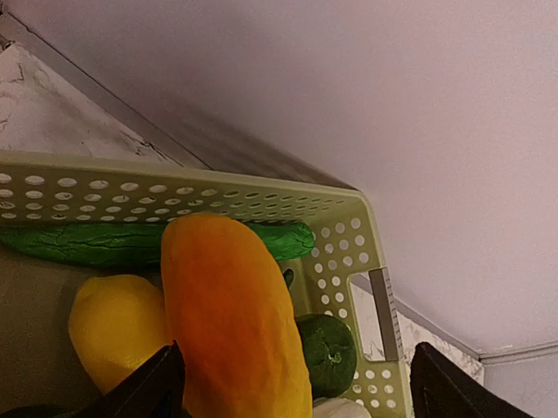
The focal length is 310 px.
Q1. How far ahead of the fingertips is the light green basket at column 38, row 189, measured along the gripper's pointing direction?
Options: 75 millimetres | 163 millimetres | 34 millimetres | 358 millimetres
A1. 34 millimetres

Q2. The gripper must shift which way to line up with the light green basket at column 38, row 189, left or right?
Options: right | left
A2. left

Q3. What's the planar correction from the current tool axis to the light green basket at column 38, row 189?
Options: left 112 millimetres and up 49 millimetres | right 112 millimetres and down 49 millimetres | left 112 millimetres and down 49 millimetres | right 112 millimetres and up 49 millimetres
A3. left 112 millimetres and up 49 millimetres

